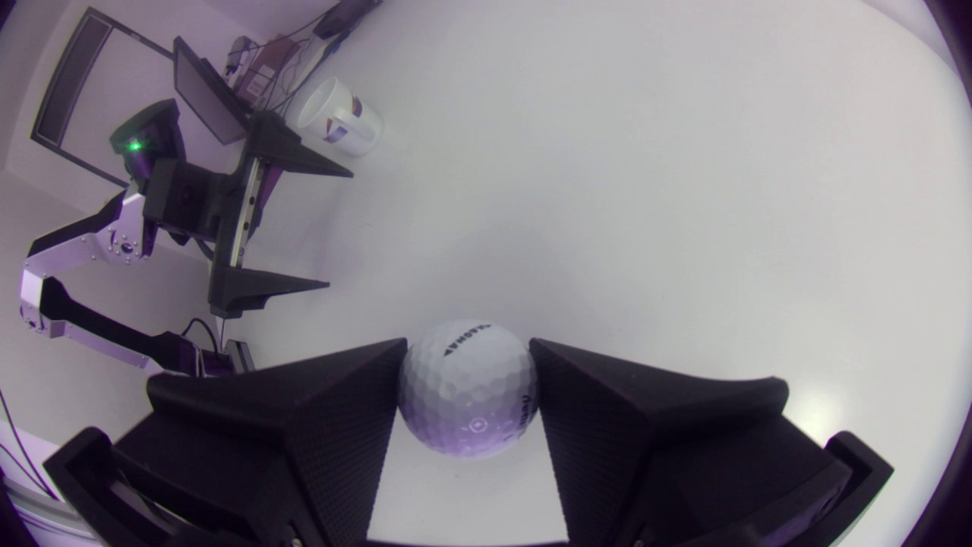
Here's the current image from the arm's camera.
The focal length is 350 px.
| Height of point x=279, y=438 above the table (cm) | 21 |
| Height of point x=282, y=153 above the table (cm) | 16 |
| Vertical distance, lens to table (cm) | 23 |
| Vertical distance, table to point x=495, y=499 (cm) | 0 |
